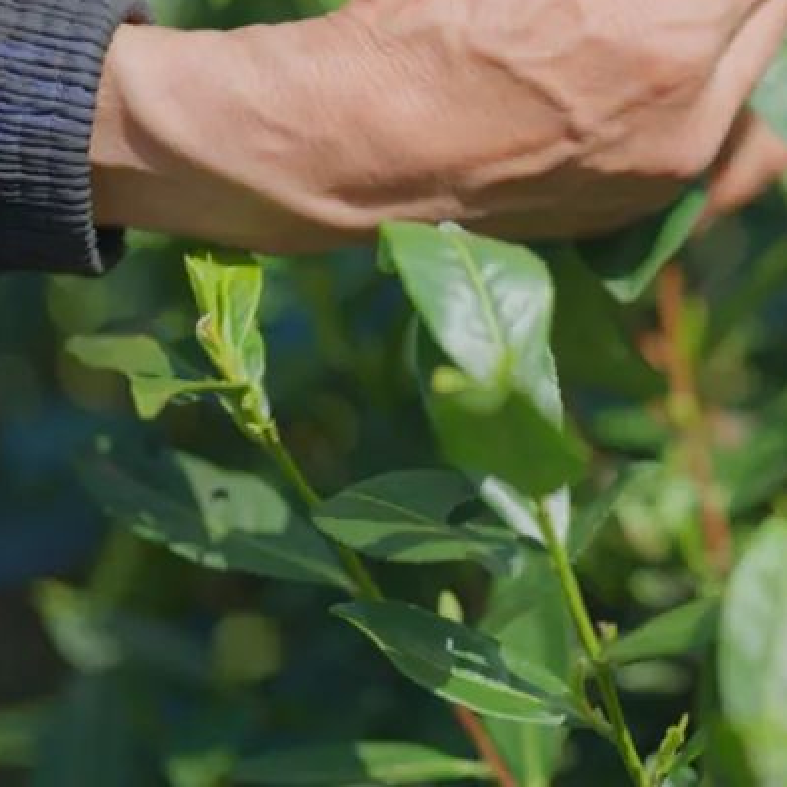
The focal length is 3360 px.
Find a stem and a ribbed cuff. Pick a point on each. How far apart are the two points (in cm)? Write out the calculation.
Stem: at (692, 417), depth: about 95.2 cm
Ribbed cuff: at (40, 123), depth: about 81.9 cm
Gap across the image: about 17.4 cm
Depth gap = 95.2 - 81.9 = 13.3 cm
Straight-line distance = sqrt(gap across the image^2 + depth gap^2) = sqrt(17.4^2 + 13.3^2) = 21.9 cm
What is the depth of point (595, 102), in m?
0.817
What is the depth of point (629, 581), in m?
0.953
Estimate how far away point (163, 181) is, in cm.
83.1
